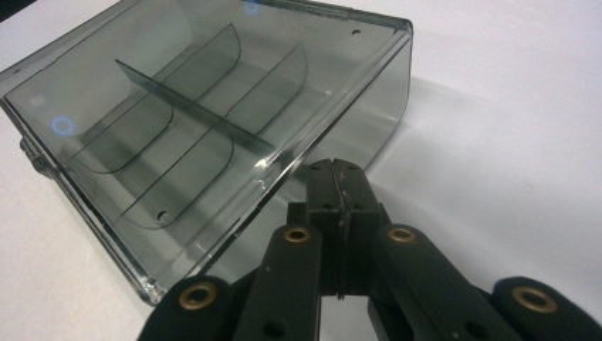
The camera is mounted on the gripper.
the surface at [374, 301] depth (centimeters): 7.5
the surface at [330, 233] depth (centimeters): 7.9
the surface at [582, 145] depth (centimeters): 12.9
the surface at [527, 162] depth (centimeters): 13.0
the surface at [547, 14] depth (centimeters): 17.3
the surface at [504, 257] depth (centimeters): 11.5
